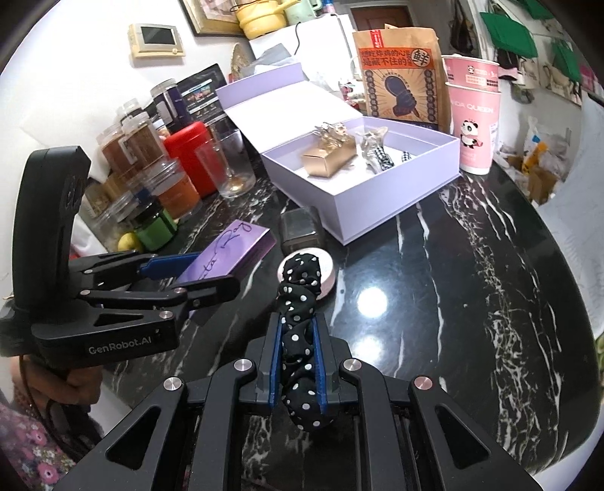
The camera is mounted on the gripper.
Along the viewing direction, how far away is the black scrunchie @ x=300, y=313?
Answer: 110 mm.
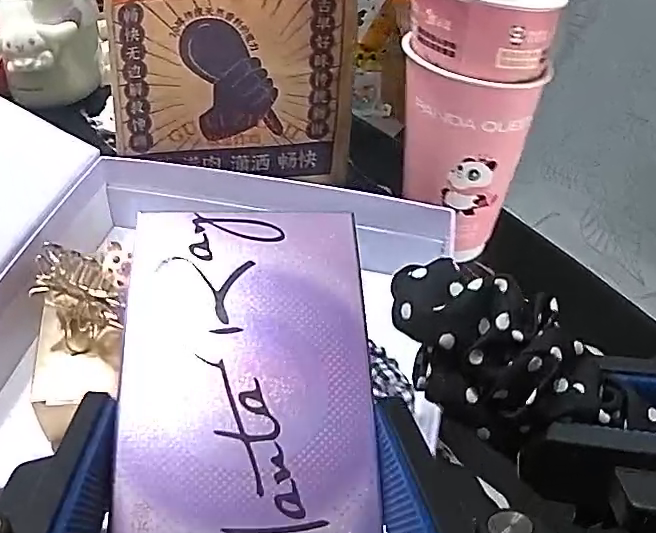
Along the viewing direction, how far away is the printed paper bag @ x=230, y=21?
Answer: 335 mm.
